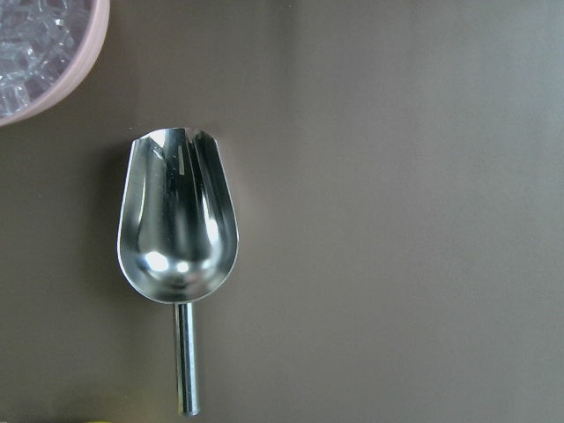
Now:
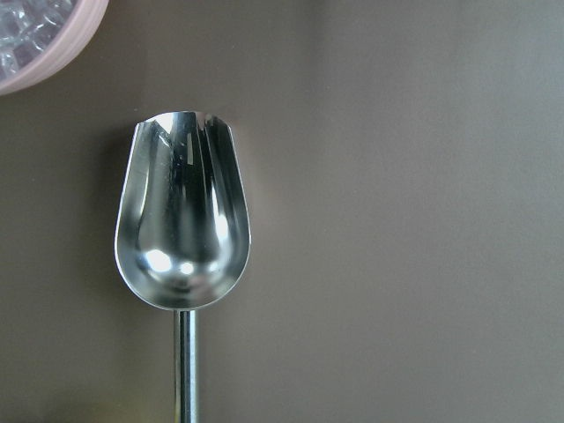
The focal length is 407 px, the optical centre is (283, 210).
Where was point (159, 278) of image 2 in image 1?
[158, 276]
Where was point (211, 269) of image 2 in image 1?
[204, 266]
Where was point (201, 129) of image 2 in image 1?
[190, 142]
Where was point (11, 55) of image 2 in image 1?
[22, 87]
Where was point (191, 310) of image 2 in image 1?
[188, 303]
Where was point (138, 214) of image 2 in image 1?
[137, 220]
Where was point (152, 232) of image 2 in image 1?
[151, 236]
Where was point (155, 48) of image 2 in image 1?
[146, 74]
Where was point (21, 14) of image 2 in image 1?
[29, 51]
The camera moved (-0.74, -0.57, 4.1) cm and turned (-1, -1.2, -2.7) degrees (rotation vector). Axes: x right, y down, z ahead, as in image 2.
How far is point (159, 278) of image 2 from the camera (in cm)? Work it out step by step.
In image 1: (158, 276)
Lens distortion: small
Corrected for the turn = (158, 276) rotated by (1, 1.2, 2.7) degrees = (165, 263)
Disparity in y = 263 - 278 = -15 px
Pixels from centre = 263 - 210 = 53 px
Depth = (focal length * move down - pixels from centre * move ahead) / disparity = (407 * (-0.57) - 53 * 4.1) / (-15) = (-231.99 - 217.3) / (-15) = -449.29 / (-15) = 30.0 cm
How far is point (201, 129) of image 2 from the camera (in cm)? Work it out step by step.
In image 1: (190, 142)
Lens distortion: small
Corrected for the turn = (190, 142) rotated by (1, 1.2, 2.7) degrees = (202, 131)
Disparity in y = 131 - 129 = 2 px, too small to triangulate
Depth: about 31.1 cm
